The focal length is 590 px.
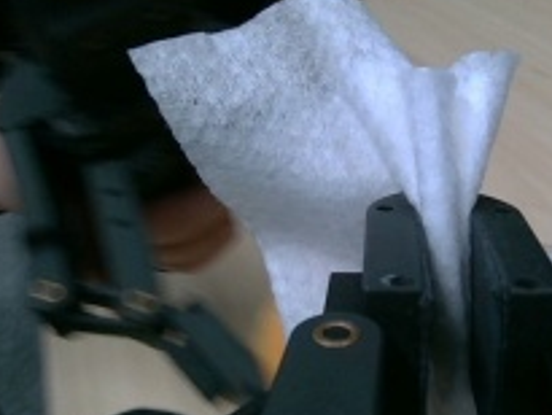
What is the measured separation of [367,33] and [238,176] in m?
0.044

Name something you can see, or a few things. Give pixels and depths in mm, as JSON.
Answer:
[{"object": "crumpled white wipe", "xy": [348, 130], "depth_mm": 120}]

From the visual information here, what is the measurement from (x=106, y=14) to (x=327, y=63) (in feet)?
0.241

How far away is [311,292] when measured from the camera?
0.119 metres

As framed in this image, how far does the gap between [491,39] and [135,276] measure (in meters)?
0.377

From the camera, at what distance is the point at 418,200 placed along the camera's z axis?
0.098 m

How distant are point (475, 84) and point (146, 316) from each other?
0.310 feet

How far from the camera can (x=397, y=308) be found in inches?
2.83

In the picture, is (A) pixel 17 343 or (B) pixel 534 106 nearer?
(B) pixel 534 106

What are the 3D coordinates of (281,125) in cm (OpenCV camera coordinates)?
(0.2, -1.7, 12.0)

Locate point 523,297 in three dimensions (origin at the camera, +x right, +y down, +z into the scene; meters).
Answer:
(0.031, 0.011, 0.069)

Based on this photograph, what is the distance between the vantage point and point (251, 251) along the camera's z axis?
1.073 feet

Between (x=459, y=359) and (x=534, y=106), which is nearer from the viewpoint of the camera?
(x=459, y=359)

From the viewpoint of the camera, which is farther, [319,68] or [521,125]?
[521,125]

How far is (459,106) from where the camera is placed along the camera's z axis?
109mm

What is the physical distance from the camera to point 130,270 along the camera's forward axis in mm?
156

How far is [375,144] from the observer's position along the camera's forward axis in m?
0.115

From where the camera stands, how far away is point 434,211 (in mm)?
93
